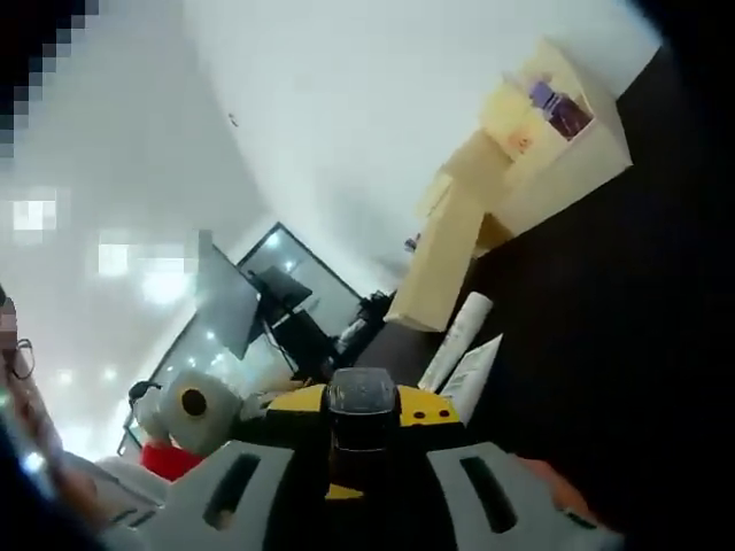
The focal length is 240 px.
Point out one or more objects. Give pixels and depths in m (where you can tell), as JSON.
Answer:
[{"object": "flat white packet", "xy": [477, 373], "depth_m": 0.146}, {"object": "white tube", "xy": [455, 341], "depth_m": 0.214}, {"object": "pale wooden box", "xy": [551, 149]}, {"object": "dark-capped bottle", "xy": [362, 404], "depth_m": 0.093}]

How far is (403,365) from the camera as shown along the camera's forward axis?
33.7 cm

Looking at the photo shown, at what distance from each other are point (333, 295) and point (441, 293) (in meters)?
2.480

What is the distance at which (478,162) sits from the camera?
0.313 meters

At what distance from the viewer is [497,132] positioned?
0.298 metres

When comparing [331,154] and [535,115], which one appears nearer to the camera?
[535,115]

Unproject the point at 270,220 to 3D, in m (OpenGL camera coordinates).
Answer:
(-1.123, 0.646, -2.693)

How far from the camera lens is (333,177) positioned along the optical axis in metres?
1.051

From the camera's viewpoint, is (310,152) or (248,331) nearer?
(248,331)

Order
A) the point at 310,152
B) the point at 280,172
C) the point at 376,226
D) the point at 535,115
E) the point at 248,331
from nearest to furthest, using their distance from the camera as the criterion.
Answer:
the point at 535,115 < the point at 248,331 < the point at 310,152 < the point at 376,226 < the point at 280,172

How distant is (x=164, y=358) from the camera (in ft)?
7.780

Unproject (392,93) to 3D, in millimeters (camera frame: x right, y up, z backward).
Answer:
(65, 435, -462)

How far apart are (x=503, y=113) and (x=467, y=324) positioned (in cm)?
31.1

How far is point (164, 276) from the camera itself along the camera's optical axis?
73.52 inches

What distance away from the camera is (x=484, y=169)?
0.311 m

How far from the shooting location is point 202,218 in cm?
190.4

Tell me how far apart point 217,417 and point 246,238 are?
2872mm

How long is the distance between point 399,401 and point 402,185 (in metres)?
0.764
